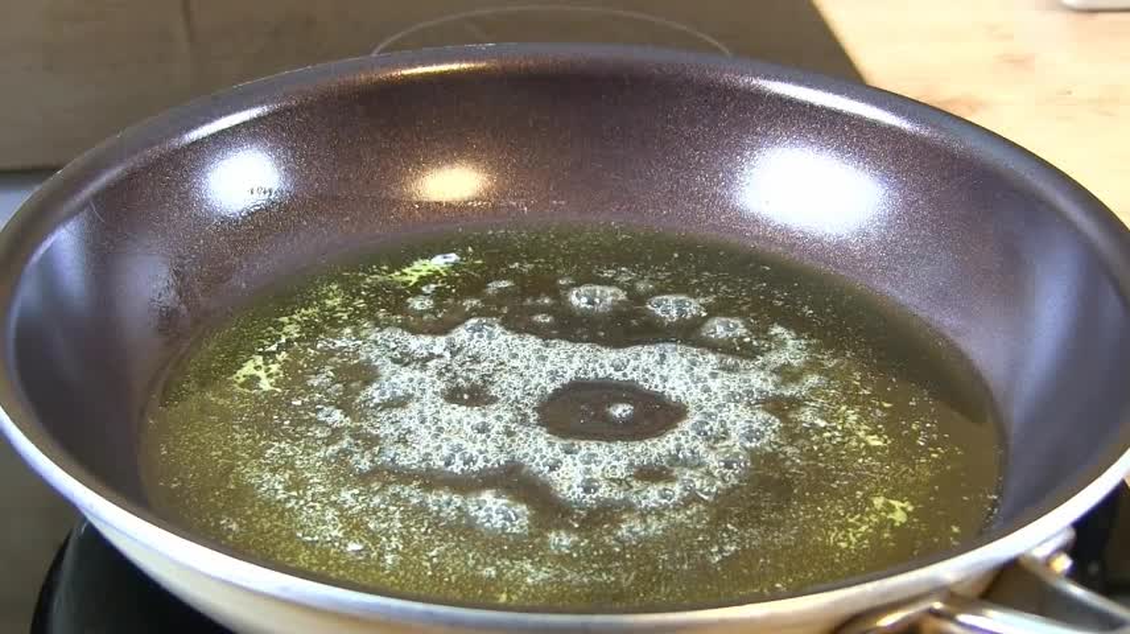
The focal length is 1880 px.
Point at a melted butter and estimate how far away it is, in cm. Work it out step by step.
Pixel: (570, 424)
Endpoints: (155, 418), (993, 431)
Span in the image = √((993 − 155)² + (431 − 418)²) = 838 px
Physical span ≈ 20.0 cm
Depth = focal length × physical span ÷ span in the image = 1880 × 20.0 ÷ 838 = 44.9 cm
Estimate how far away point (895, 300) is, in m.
0.500
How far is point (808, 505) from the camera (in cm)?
42.6
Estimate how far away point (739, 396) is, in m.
0.460
